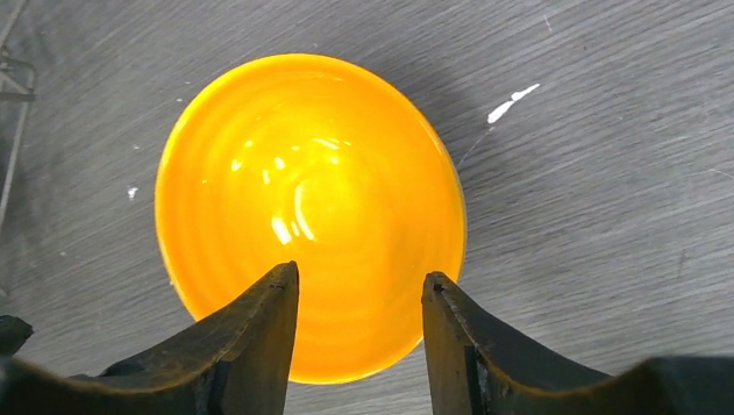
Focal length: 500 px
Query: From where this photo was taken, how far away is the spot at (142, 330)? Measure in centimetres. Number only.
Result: 33.1
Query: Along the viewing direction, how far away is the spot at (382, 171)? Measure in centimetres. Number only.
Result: 20.6
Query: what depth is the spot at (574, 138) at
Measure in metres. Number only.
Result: 0.223
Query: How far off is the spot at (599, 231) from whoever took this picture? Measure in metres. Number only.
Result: 0.223
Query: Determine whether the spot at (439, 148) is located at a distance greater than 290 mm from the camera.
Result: no
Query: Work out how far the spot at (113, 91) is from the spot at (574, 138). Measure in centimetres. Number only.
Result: 26.8
